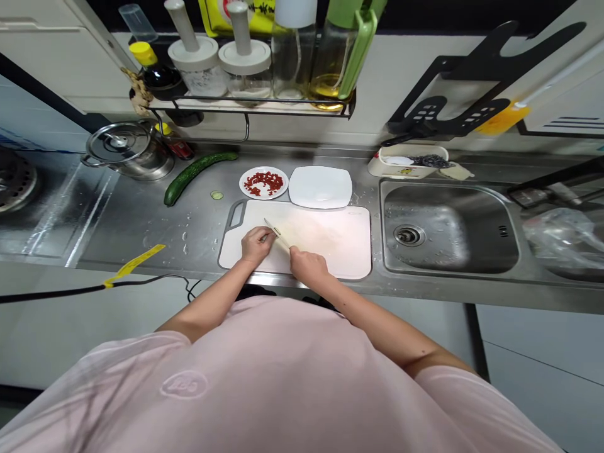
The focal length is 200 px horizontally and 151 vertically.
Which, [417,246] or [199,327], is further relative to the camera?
[417,246]

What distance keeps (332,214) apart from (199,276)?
0.422 m

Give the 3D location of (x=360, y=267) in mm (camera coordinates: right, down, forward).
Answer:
(144, 138, 538)

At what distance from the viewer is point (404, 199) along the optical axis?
2.417 ft

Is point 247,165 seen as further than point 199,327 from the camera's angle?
Yes

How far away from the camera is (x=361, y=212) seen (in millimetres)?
587

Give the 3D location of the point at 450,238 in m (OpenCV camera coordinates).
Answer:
(0.531, 0.057, 0.815)

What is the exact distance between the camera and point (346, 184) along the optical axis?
1.944 ft

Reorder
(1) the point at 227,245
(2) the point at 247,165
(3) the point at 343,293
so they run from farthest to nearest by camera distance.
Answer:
(2) the point at 247,165 → (1) the point at 227,245 → (3) the point at 343,293

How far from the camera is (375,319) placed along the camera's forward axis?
0.347 metres

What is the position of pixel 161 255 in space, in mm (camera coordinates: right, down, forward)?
(-388, 107, 505)

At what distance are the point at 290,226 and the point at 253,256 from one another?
6.22 inches

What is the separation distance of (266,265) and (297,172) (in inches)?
14.47

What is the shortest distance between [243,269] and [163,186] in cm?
45.0

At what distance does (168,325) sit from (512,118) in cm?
83.5

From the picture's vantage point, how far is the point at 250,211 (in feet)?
1.826

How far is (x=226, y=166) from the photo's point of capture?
60.6 centimetres

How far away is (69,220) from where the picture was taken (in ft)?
1.695

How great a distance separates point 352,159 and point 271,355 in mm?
651

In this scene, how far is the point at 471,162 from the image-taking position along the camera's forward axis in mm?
663

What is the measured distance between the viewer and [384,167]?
60.3 cm

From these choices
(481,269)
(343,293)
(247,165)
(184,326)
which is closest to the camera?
(184,326)
